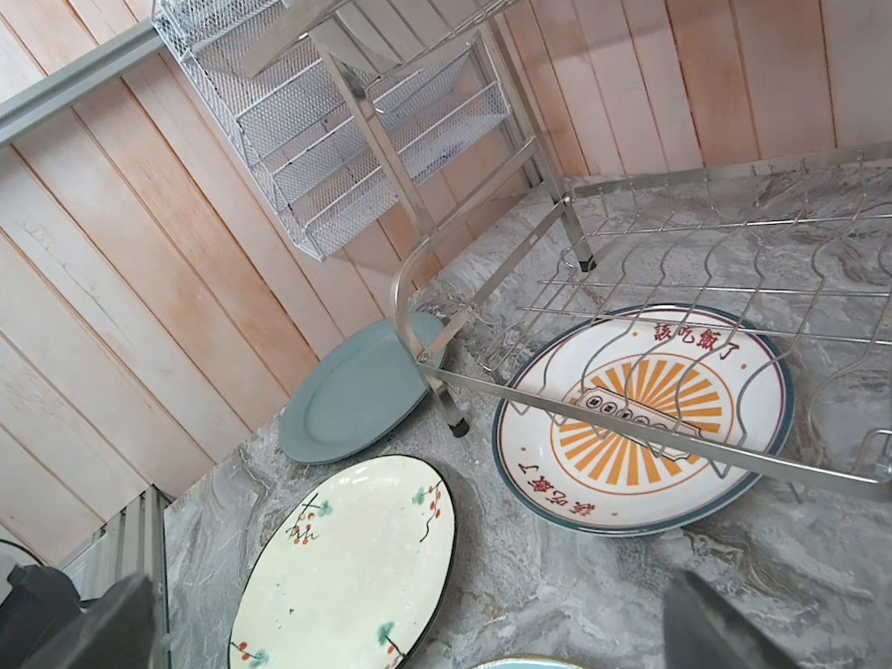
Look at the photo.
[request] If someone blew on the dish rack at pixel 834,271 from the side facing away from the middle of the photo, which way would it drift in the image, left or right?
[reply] left
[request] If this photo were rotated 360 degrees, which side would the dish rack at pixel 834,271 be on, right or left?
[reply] right
